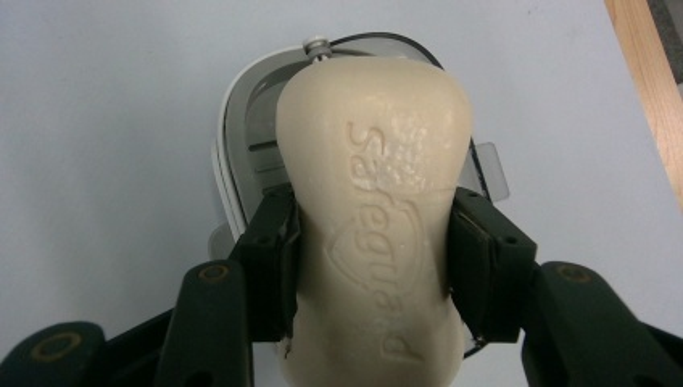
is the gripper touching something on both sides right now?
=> Yes, both fingers are in contact.
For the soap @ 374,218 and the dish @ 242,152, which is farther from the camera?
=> the dish
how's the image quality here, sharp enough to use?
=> Slightly soft and grainy with even, muted lighting, but still clear enough to use.
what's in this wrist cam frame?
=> A dark two-fingered gripper is holding a cream-colored bar of soap over a grey and clear container on a white surface.
